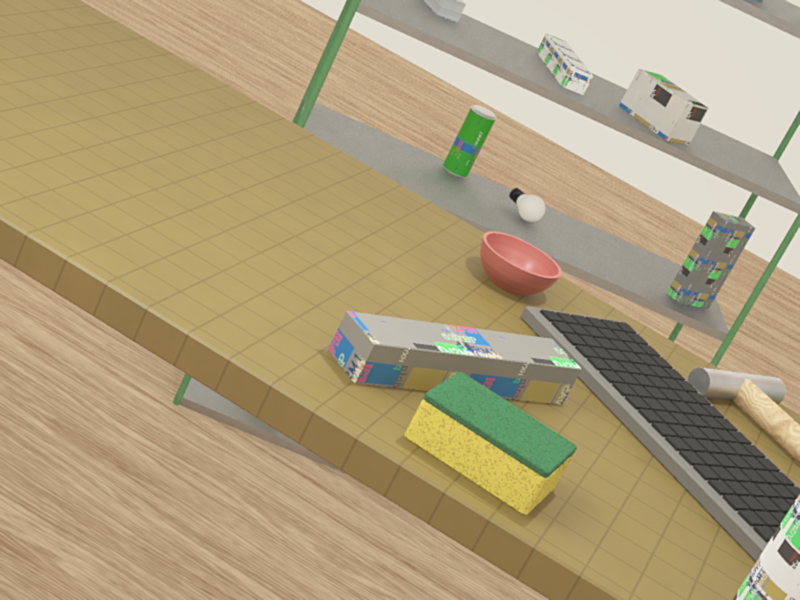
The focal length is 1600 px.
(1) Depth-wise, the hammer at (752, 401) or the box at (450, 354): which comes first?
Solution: box
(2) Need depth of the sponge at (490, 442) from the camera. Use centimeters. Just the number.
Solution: 110
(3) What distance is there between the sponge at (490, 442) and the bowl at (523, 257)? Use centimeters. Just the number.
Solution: 45
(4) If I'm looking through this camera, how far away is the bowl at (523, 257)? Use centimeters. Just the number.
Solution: 152
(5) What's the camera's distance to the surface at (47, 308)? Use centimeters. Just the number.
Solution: 311
